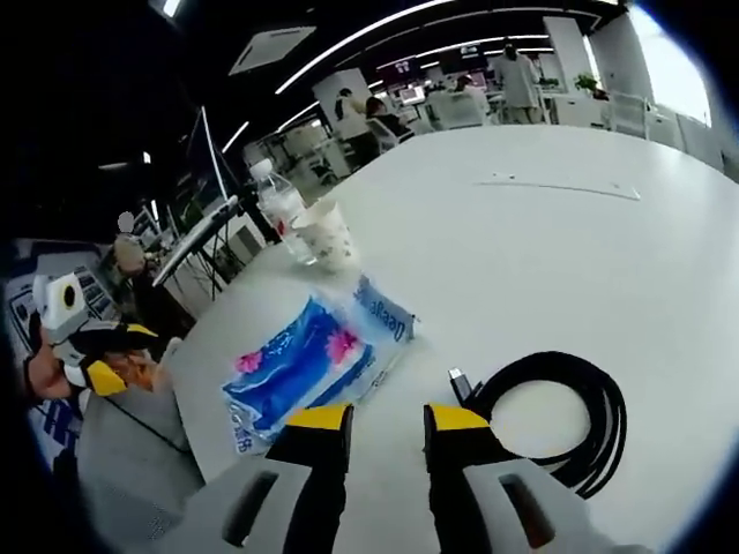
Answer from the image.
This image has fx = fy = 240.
What would you say the width of the paper cup is?
A) 0.109 m
B) 0.026 m
C) 0.053 m
D) 0.223 m
-> C)
I'd like the distance from the camera to the paper cup.
A) 0.503 m
B) 0.141 m
C) 0.267 m
-> C)
